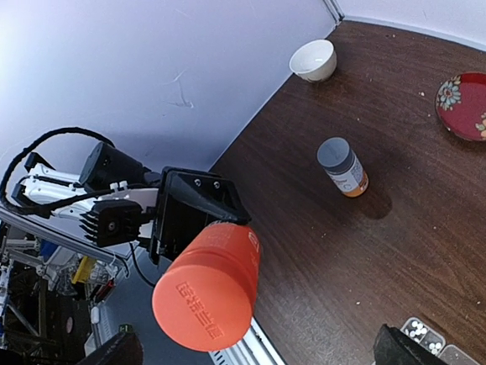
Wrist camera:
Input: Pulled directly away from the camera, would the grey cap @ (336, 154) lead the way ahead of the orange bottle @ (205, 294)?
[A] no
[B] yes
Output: [B] yes
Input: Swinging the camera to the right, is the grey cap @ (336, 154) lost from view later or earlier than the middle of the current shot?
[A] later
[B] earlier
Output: [A] later
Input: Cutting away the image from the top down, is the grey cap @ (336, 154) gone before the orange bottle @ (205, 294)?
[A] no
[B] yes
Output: [B] yes
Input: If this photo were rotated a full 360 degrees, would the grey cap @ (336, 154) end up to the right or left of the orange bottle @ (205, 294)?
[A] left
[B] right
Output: [B] right
